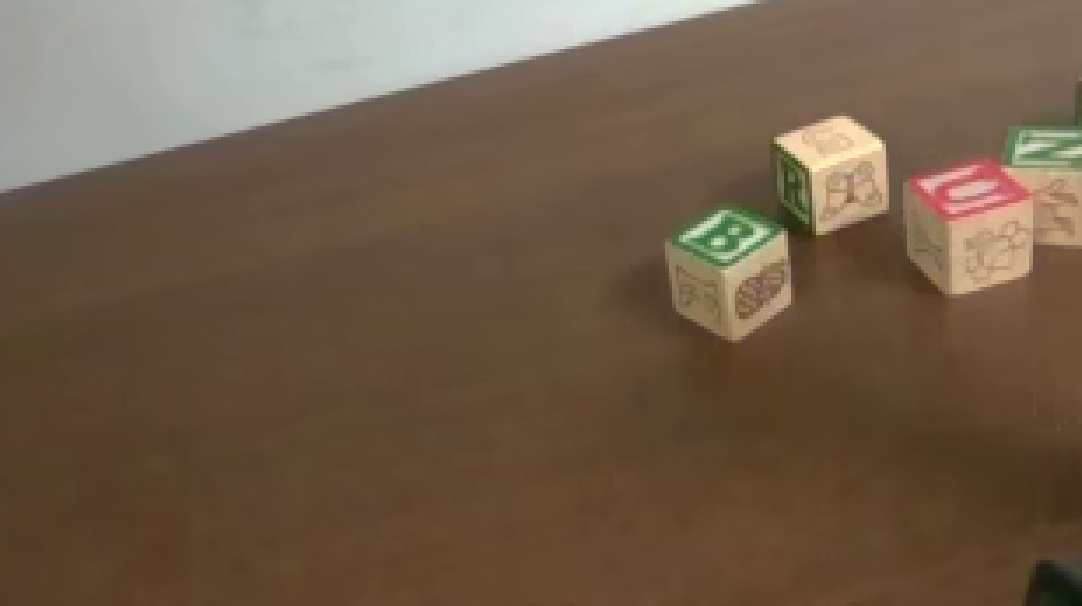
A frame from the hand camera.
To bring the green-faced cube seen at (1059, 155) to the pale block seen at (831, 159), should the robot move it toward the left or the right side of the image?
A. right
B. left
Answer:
B
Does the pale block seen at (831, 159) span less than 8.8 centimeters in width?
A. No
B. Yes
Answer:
B
